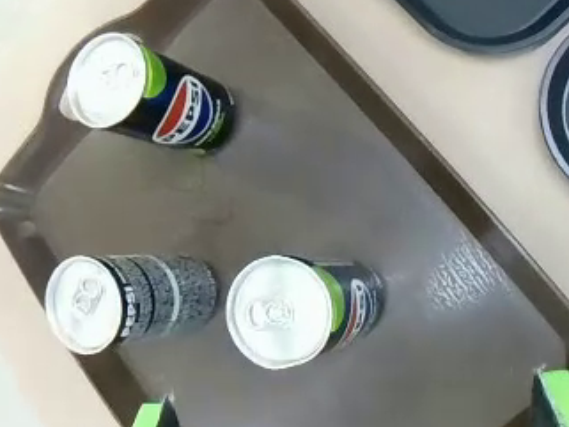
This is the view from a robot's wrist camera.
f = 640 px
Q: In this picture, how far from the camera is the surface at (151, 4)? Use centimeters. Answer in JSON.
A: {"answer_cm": 43.8}
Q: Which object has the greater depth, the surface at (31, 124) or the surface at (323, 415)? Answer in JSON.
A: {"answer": "surface at (31, 124)"}
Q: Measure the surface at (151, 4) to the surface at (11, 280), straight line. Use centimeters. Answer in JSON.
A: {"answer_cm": 25.3}
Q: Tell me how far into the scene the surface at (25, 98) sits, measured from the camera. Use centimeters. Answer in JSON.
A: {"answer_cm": 50.3}
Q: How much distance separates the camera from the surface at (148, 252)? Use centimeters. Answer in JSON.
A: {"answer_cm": 45.2}
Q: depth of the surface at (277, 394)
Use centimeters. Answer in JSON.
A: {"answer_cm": 41.5}
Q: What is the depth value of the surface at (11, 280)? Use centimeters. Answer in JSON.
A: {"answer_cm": 50.3}
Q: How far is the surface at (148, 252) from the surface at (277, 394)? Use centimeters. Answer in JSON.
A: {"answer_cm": 13.5}
